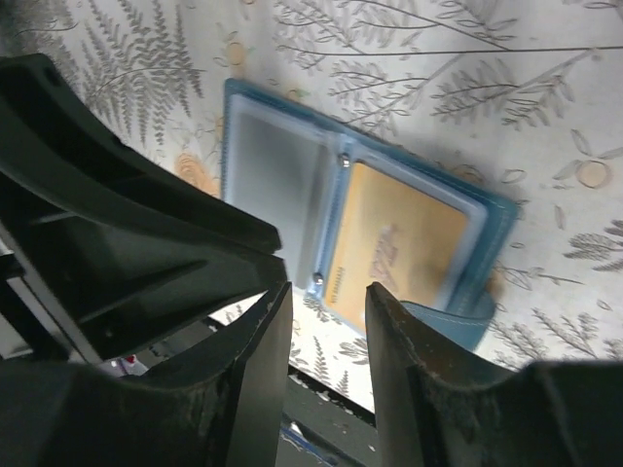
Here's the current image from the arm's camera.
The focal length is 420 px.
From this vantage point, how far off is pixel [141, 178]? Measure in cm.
17.3cm
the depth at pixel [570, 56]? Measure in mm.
127mm
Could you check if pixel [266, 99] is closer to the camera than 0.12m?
no
